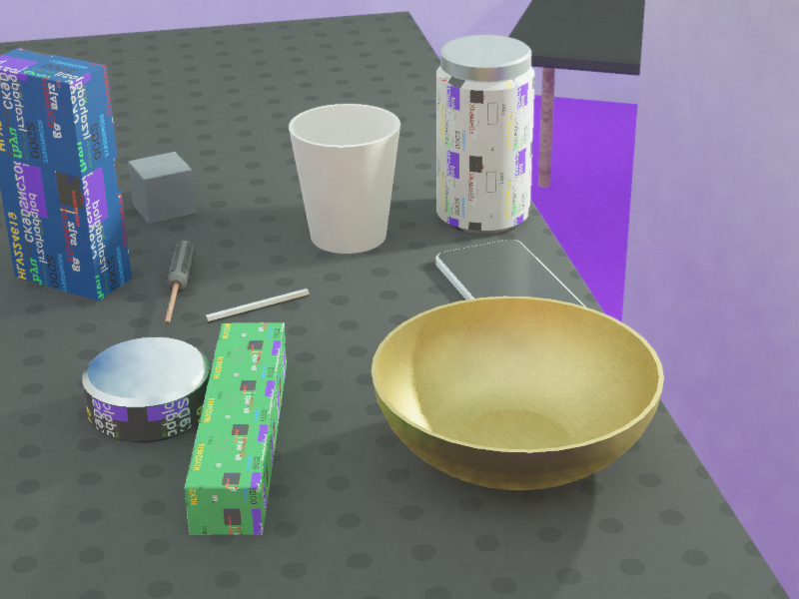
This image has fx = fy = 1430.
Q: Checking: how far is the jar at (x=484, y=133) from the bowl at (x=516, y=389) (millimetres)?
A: 261 millimetres
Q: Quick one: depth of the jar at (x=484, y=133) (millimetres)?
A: 1154 millimetres
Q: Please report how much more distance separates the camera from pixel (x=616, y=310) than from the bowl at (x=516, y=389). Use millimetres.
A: 1802 millimetres
